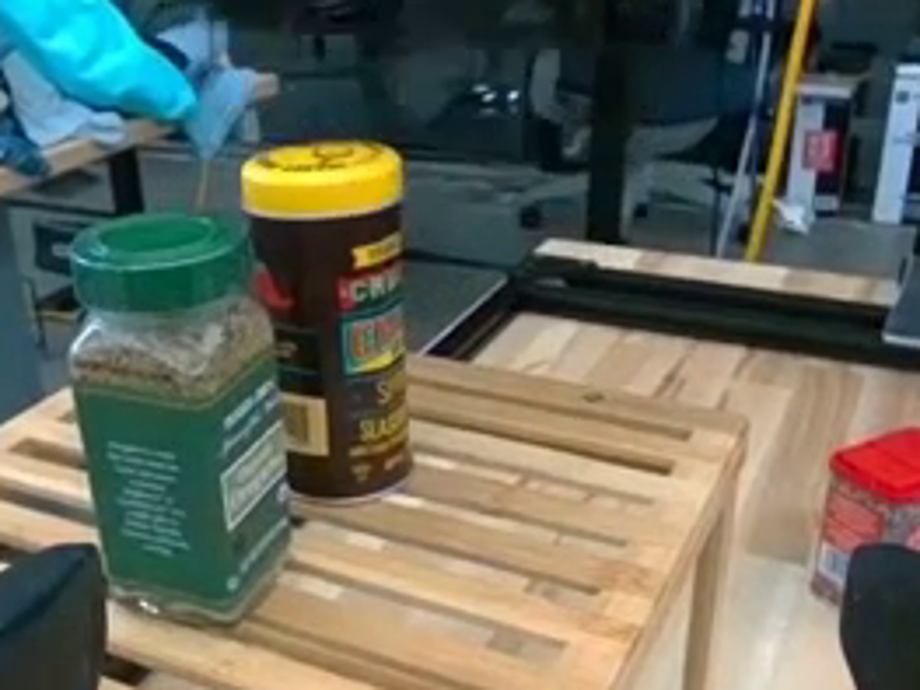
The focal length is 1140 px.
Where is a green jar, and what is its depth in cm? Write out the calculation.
Location: (169, 362)
Endpoints: (155, 214), (201, 621)
Size in the image = sqrt((201 - 155)^2 + (621 - 214)^2) = 410 px
Real size ≈ 11.1 cm
Distance from the camera = focal length * real size / size in the image = 1140 * 11.1 / 410 = 30.9 cm
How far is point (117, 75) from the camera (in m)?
1.314
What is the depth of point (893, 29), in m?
2.886
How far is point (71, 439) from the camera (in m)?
0.422
